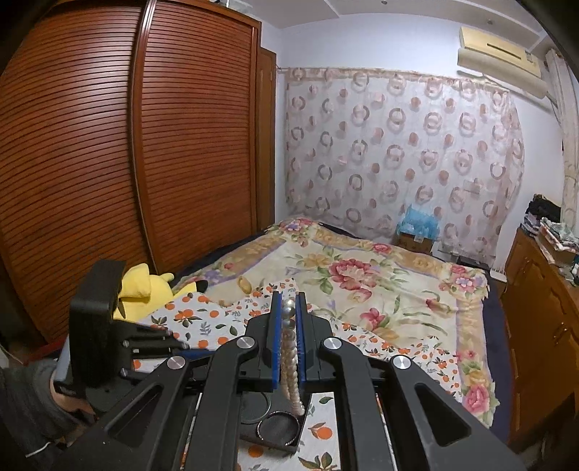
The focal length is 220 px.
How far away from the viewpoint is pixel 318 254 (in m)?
1.249

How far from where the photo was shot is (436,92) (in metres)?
1.182

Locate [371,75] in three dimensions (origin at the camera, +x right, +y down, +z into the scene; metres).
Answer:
(0.718, -1.459, 1.422)

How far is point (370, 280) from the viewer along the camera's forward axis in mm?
1020

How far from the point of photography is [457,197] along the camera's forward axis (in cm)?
143.9

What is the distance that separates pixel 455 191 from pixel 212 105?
6.099 ft

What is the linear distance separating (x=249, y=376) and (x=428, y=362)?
0.683 metres

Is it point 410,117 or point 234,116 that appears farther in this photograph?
point 410,117

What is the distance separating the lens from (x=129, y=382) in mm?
118

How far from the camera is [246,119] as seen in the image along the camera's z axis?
3.650 ft

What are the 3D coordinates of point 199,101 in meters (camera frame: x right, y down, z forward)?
(-0.411, -0.667, 0.824)

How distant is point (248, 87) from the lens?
1.029 meters

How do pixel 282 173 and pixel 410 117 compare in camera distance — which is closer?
pixel 410 117

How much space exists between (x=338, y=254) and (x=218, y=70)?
1200 mm

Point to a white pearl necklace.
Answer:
(291, 362)

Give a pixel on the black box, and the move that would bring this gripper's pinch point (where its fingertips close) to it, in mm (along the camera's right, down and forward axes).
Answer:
[275, 428], offset (-19, 217, 102)

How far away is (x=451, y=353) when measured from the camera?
1.895 ft

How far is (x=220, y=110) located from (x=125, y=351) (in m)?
1.129

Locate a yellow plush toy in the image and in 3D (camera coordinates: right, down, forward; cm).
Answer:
(145,290), at (-46.7, 14.9, 61.1)

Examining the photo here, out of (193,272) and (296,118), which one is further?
(296,118)

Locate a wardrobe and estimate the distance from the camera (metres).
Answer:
[109,163], 0.610 metres
